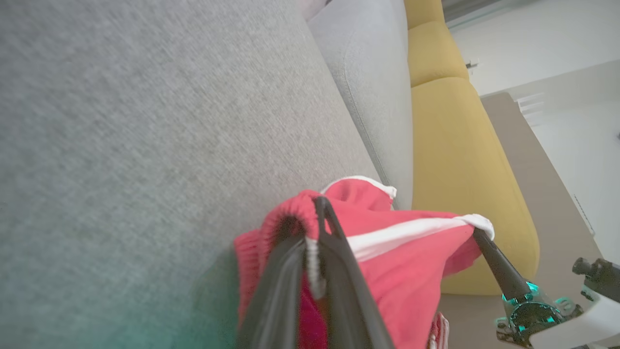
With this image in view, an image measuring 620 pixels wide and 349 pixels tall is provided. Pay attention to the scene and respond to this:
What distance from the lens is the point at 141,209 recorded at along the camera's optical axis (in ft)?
0.265

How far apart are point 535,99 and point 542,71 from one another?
19.9 cm

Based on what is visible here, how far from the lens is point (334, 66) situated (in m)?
0.458

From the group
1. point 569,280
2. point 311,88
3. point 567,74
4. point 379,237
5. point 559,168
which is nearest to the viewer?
point 379,237

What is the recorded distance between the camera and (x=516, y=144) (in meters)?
1.178

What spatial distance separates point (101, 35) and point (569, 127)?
1.964 meters

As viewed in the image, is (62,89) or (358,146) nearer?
(62,89)

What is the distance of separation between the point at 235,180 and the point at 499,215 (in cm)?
82.9

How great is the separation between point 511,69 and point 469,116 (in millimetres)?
1048

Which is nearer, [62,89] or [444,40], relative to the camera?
[62,89]

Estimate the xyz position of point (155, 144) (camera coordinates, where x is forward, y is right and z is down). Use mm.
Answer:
(88, -58, -15)

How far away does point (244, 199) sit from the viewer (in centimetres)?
11.9

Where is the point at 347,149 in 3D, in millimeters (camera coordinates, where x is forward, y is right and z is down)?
(253, 40, -38)

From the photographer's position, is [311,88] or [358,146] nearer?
[311,88]

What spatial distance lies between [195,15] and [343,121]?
18.5 cm

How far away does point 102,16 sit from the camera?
0.257 feet

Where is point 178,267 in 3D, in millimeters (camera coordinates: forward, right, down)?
(88, -49, 31)

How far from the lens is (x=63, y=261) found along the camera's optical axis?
0.063m

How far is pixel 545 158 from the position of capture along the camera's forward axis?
104.7 centimetres

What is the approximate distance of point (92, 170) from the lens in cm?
7.1

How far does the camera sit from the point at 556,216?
0.864 meters

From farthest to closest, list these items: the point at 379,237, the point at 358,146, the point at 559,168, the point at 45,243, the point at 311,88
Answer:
the point at 559,168, the point at 358,146, the point at 311,88, the point at 379,237, the point at 45,243

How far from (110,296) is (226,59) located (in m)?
0.116
